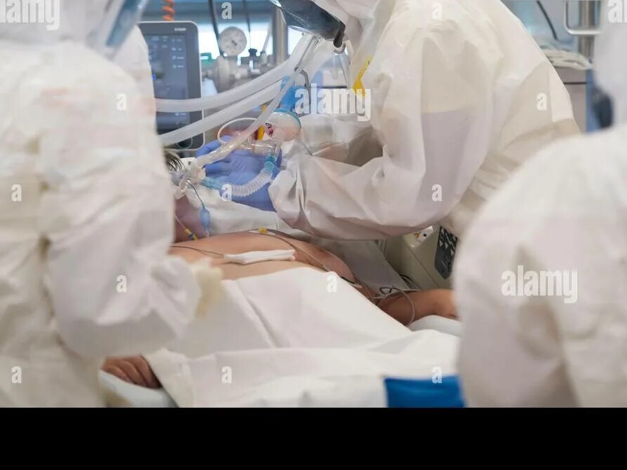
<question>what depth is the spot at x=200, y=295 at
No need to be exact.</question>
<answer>around 192 centimetres</answer>
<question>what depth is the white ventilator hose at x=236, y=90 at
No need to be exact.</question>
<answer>around 268 centimetres</answer>
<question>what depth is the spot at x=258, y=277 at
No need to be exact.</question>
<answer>around 225 centimetres</answer>
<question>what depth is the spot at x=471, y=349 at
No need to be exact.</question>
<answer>around 176 centimetres</answer>
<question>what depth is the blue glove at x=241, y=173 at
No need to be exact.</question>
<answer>around 254 centimetres</answer>
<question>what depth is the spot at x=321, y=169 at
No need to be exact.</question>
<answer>around 248 centimetres</answer>
